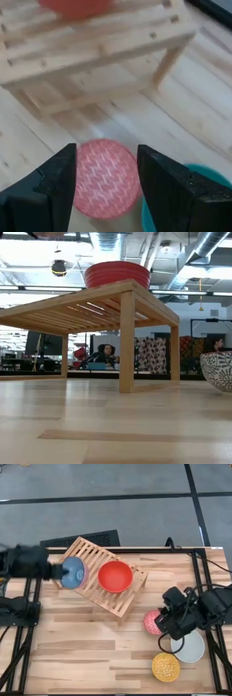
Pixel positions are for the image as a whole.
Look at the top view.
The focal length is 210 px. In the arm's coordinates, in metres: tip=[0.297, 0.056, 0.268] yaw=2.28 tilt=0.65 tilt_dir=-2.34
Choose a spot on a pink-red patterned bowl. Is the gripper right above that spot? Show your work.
Pink-red patterned bowl: pixel (106, 177)
Going straight down, the gripper lands at: (106, 171)
Gap right in the picture ≈ -0.001 m
Gap up in the picture ≈ -0.010 m
Picture right, in the arm's axes = (cos(yaw), sin(yaw)) = (cos(2.28), sin(2.28)) = (-0.651, 0.759)
Picture up, in the arm's axes = (-sin(yaw), cos(yaw)) = (-0.759, -0.651)
Move = gap right × picture right + gap up × picture up = -0.001 × (-0.651, 0.759) + (-0.010) × (-0.759, -0.651) = (0.008, 0.006) m
Goal = tip + move = (0.297, 0.056) + (0.008, 0.006) = (0.305, 0.062) m
Length of the move = √(0.008² + 0.006²) = 0.010 m
Lined up (within 0.02 m)? 0.010 < 0.02, so yes
